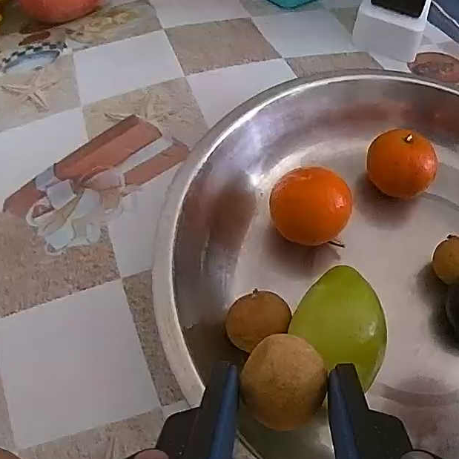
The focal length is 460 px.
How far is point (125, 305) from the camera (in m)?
0.190
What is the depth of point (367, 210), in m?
0.227
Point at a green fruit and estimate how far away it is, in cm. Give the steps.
Pixel: (341, 323)
Opposite edges: (308, 288), (384, 357)
Size in the image = √((384 − 308)² + (357 − 288)²) = 103 px
Actual size ≈ 3.8 cm
Depth = focal length × actual size / size in the image = 460 × 3.8 / 103 = 17.0 cm
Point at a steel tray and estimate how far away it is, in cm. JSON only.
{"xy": [196, 193], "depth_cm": 18.9}
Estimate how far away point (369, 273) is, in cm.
20.9
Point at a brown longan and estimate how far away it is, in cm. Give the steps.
Pixel: (283, 380)
Opposite edges: (251, 350), (315, 414)
Size in the image = √((315 − 251)² + (414 − 350)²) = 91 px
Actual size ≈ 2.5 cm
Depth = focal length × actual size / size in the image = 460 × 2.5 / 91 = 12.6 cm
